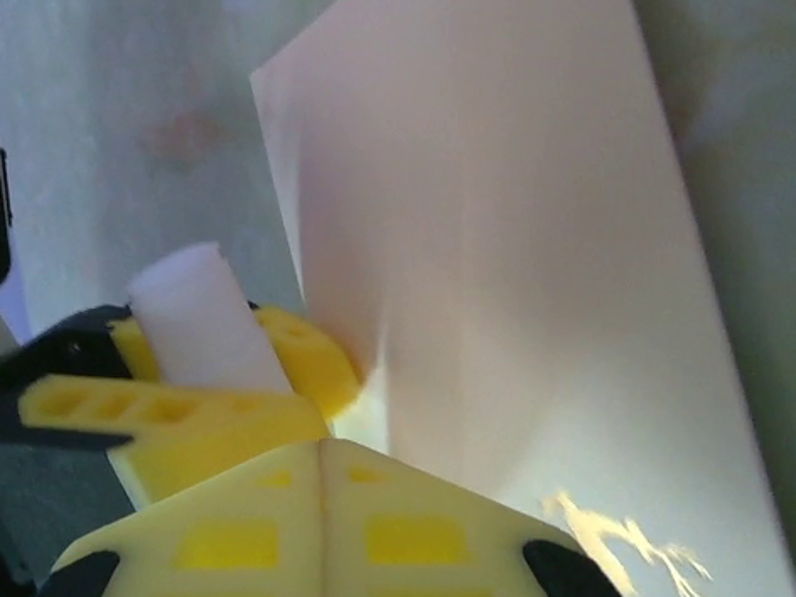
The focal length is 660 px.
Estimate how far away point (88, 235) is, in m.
0.36
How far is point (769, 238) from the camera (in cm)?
7.9
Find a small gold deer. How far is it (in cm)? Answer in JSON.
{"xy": [591, 527], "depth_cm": 10.7}
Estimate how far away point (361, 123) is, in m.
0.14
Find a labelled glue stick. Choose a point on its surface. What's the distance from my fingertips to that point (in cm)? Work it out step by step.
Where the fingertips would meet: at (320, 472), depth ≈ 9.3 cm
Labelled glue stick: at (204, 333), depth ≈ 13.5 cm
Forward = object depth - fingertip depth = 13.5 - 9.3 = 4.2 cm
Right of the fingertips ≈ -2.3 cm
Down from the fingertips ≈ -1.2 cm
Straight-line distance = sqrt(forward^2 + right^2 + down^2) = sqrt(4.2^2 + (-2.3)^2 + (-1.2)^2) = 4.9 cm
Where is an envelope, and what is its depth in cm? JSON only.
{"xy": [493, 230], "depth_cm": 11.6}
